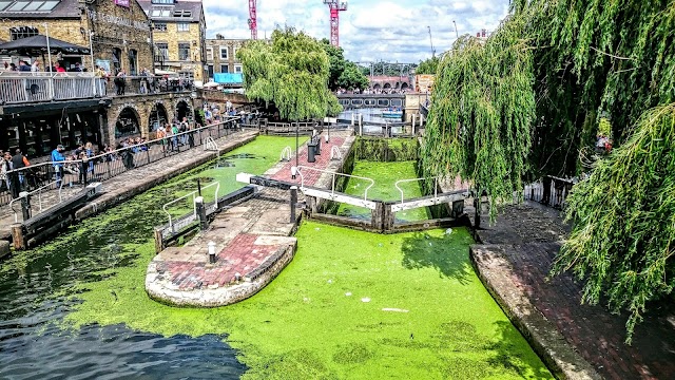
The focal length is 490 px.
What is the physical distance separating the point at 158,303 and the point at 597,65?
729 cm

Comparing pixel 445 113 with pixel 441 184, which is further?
pixel 441 184

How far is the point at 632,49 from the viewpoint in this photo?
19.4 ft

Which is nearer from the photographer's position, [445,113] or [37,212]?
[445,113]

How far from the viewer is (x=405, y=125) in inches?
1136

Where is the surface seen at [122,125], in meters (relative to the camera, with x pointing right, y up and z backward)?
(-11.16, 3.37, -25.53)

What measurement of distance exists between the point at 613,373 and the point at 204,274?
611 centimetres

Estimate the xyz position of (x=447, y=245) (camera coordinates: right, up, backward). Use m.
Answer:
(2.37, -1.19, -10.57)

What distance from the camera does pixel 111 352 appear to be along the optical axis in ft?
21.6

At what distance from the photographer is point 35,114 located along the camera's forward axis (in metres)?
16.2

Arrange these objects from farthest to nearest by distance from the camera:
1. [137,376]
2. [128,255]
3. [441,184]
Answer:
[441,184], [128,255], [137,376]

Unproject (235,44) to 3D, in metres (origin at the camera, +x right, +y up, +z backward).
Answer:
(-12.60, 17.95, -60.78)

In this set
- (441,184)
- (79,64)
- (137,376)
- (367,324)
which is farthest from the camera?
(79,64)

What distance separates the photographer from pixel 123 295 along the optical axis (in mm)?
8211

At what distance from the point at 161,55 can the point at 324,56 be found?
22.0 m

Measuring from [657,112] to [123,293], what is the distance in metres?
7.92

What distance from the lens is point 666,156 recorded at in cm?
440

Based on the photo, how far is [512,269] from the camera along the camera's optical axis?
860 cm

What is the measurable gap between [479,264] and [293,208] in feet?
14.1

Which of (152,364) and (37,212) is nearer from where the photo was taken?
(152,364)

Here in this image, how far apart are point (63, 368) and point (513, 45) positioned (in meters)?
7.65

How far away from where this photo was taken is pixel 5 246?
383 inches

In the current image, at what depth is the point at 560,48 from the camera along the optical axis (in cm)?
689
